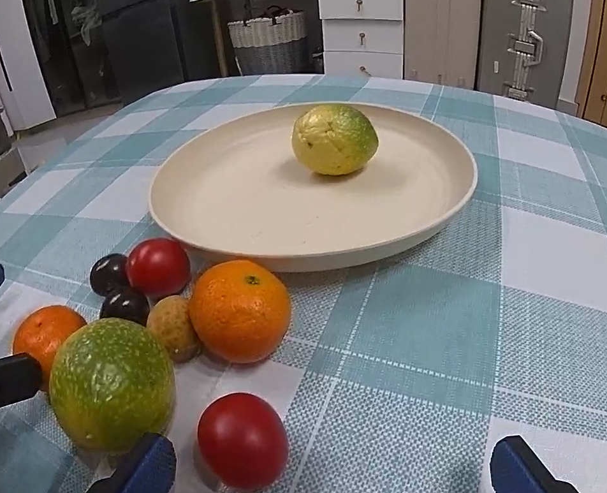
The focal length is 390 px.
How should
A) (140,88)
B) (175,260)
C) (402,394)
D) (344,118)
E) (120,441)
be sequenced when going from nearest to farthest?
(120,441), (402,394), (175,260), (344,118), (140,88)

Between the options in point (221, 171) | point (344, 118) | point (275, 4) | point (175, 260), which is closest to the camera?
point (175, 260)

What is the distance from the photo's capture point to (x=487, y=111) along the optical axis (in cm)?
38.0

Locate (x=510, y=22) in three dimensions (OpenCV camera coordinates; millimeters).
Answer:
(854, -1054, 1349)

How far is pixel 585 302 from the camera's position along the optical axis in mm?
165

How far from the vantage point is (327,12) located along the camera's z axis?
161.2cm

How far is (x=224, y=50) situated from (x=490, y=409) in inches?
87.49

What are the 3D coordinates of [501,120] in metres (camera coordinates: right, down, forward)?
(0.201, -0.143, 0.361)

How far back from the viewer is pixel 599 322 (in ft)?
0.506

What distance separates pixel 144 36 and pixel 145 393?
7.347ft

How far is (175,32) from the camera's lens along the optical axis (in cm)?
173.5

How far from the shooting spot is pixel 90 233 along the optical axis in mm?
260

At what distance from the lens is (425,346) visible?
0.156 metres

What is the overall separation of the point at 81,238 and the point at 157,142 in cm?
15.8

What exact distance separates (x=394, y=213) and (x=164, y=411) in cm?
16.4

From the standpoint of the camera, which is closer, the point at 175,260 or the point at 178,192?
the point at 175,260

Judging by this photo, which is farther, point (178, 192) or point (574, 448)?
point (178, 192)

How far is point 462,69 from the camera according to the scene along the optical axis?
1.570 m

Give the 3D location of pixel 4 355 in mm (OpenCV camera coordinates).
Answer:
(-183, 52, 179)

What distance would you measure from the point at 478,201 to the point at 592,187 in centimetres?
12.2

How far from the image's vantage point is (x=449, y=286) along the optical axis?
0.597 feet

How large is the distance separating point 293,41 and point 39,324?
76.97 inches

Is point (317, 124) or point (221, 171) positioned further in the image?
point (221, 171)
